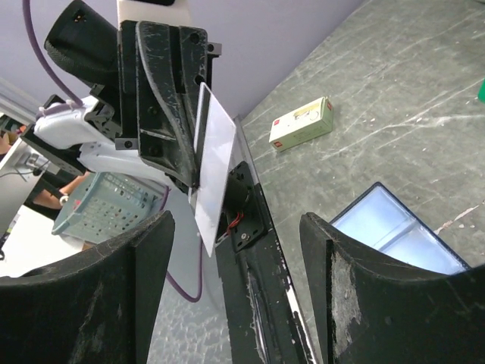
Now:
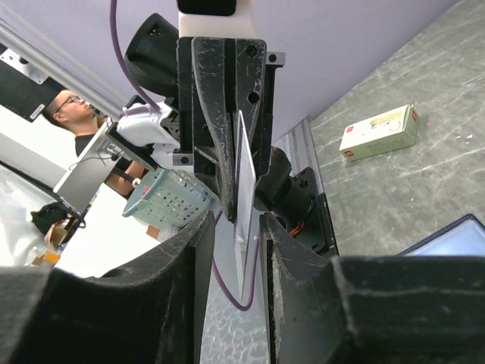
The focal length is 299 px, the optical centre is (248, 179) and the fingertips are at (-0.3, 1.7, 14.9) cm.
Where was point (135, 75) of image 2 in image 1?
[60, 61]
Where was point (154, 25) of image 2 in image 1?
[79, 11]
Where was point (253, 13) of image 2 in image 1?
[188, 7]
